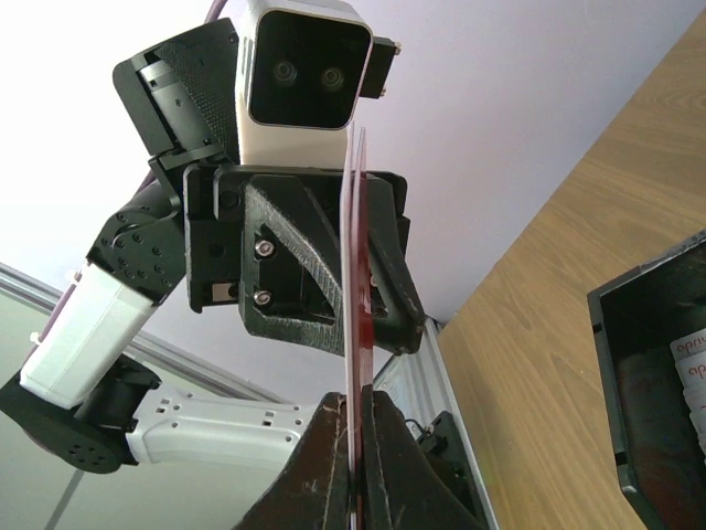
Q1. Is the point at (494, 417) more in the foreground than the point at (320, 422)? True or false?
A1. false

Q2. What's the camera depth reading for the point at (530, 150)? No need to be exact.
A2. Maybe 60 cm.

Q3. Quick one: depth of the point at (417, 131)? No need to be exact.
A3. Somewhere near 59 cm.

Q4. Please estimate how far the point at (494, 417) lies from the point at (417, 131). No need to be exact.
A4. They're about 38 cm apart.

